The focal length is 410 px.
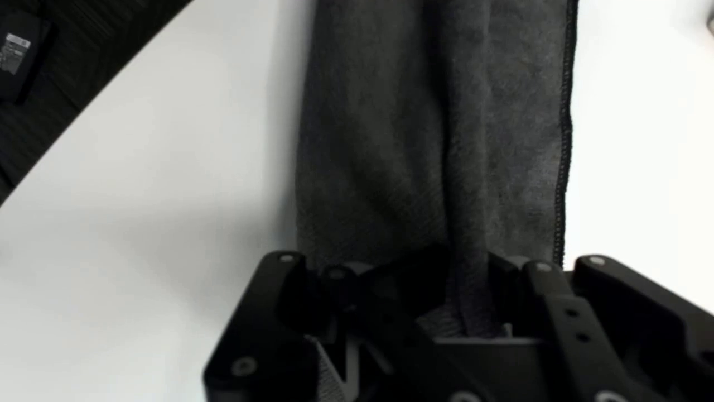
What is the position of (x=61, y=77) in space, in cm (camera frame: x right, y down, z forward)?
(-71.0, -29.9, 97.7)

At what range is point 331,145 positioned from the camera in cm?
17.4

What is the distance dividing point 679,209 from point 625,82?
7.7cm

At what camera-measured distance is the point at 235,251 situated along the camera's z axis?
0.207 m

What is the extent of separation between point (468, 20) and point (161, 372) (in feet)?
0.704

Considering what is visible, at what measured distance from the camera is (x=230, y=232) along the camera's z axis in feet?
0.678

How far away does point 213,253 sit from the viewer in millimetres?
206

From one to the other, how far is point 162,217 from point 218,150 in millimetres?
43

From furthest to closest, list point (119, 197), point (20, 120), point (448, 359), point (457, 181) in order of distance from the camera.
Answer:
point (20, 120)
point (119, 197)
point (457, 181)
point (448, 359)

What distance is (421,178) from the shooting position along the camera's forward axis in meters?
0.160

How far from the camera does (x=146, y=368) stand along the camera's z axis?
0.201 metres

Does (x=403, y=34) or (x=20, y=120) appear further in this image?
(x=20, y=120)

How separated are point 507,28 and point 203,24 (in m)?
0.150

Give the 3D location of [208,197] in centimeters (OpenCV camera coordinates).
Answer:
(-7.6, -0.2, 20.7)

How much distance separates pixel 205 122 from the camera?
20.8 centimetres

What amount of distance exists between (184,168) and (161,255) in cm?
4.5

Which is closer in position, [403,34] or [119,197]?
[403,34]

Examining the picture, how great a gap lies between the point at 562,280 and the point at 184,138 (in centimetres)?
18.0

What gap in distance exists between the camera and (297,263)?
0.418 feet

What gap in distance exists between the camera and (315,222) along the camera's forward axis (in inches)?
6.61

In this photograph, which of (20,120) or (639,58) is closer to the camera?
(639,58)

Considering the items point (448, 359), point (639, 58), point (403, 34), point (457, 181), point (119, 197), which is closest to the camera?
point (448, 359)

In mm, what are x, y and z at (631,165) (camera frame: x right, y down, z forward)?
(150, -21, 226)
